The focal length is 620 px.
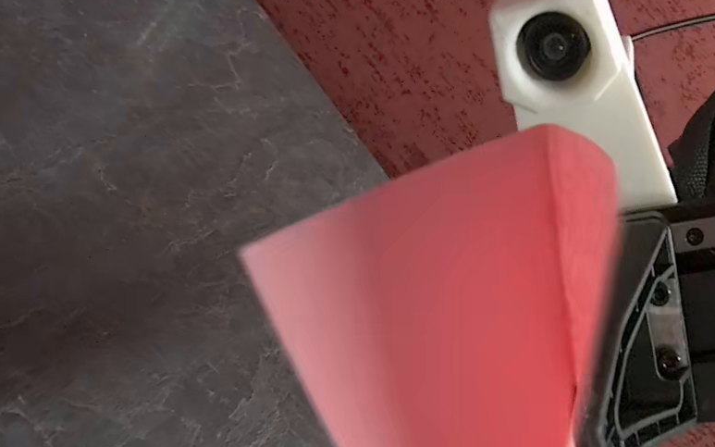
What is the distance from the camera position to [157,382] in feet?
1.39

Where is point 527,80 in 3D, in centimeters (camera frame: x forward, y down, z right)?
(18.8, -4.1, 5.2)

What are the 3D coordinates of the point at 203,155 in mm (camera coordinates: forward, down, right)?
(598, -52, -119)

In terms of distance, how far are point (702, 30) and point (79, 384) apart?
63.5cm

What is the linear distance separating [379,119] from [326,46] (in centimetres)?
10.8

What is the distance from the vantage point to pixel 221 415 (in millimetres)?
433

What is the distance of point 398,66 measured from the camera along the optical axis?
0.81 meters

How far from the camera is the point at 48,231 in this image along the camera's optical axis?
449mm

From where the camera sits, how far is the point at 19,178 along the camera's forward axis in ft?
1.52

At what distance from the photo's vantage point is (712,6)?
61.9 cm

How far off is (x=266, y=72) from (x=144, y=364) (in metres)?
0.42

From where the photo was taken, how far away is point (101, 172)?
510mm

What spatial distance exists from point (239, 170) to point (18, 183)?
0.608 feet

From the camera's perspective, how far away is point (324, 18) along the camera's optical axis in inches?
33.57

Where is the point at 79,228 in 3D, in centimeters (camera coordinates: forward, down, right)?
(46.6, 0.5, -16.4)

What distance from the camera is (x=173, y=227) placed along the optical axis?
518 millimetres

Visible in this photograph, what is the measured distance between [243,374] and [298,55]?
1.687ft

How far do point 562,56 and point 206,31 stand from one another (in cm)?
60.5
